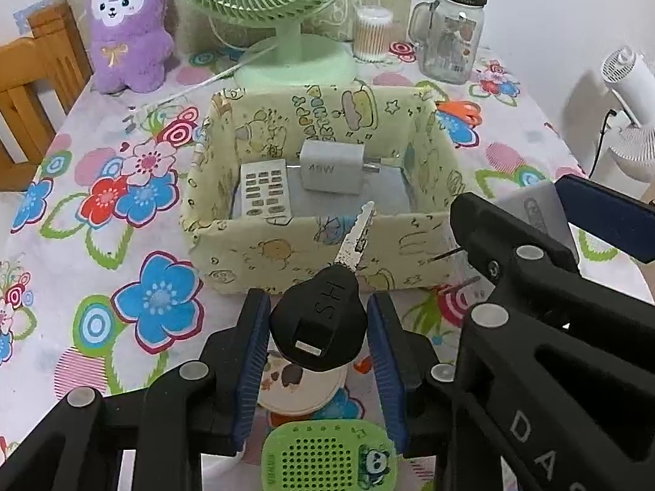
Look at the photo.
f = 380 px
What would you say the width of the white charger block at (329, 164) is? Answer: Maybe 5.7 cm.
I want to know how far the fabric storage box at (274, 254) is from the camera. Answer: About 23.9 cm.
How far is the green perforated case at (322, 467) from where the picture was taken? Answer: Around 20.8 cm.
